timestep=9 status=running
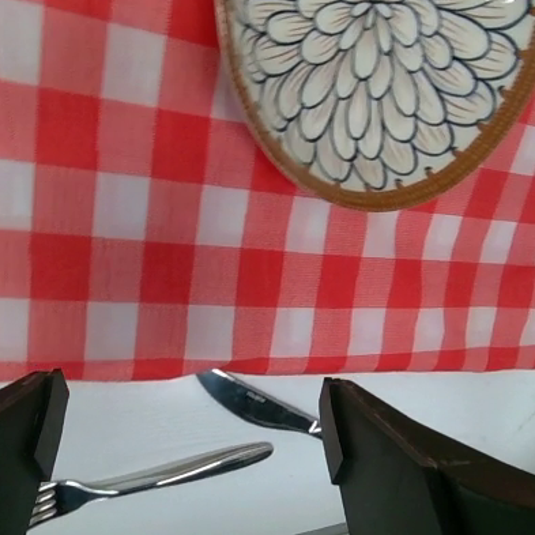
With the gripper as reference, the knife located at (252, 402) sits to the right.
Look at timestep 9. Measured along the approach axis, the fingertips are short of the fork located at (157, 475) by 6.4 cm.
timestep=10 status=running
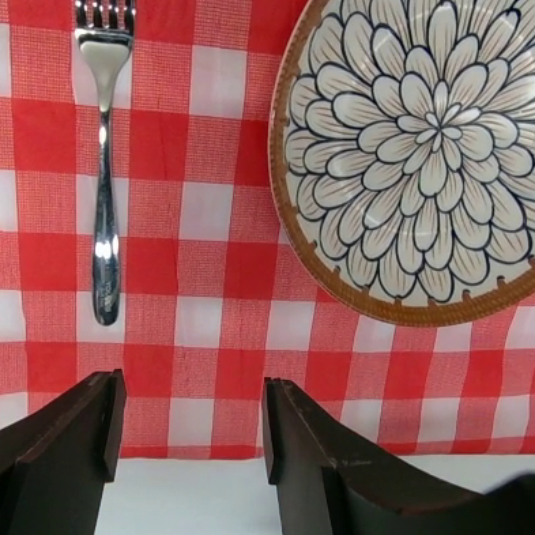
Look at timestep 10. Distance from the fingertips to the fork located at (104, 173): 15.5 cm.
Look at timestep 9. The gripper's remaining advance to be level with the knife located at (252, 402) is 10.4 cm.
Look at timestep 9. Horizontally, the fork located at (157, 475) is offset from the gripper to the left.
